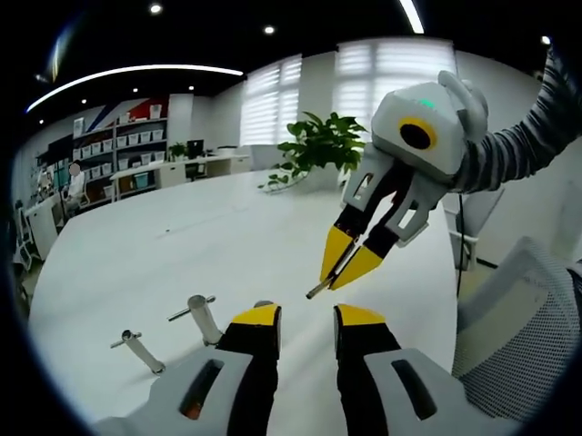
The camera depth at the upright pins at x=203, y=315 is 0.5 ft.
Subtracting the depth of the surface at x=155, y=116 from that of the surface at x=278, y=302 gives -9.5 ft.
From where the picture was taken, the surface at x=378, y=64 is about 5.9 ft away.
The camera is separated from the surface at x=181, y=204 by 1.9 ft.
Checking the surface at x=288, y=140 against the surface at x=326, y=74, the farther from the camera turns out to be the surface at x=288, y=140.
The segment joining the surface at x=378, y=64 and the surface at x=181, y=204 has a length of 9.2 ft.
